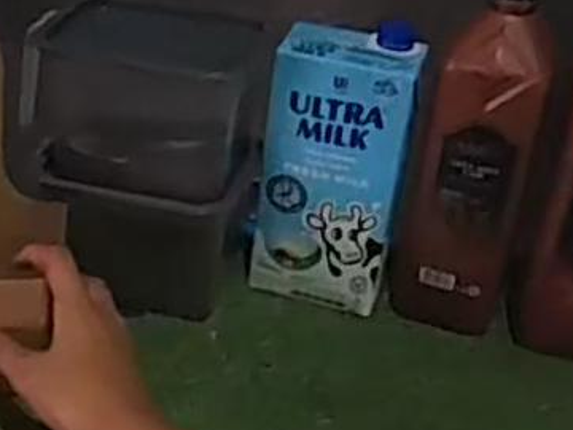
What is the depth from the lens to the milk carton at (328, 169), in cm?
75.0
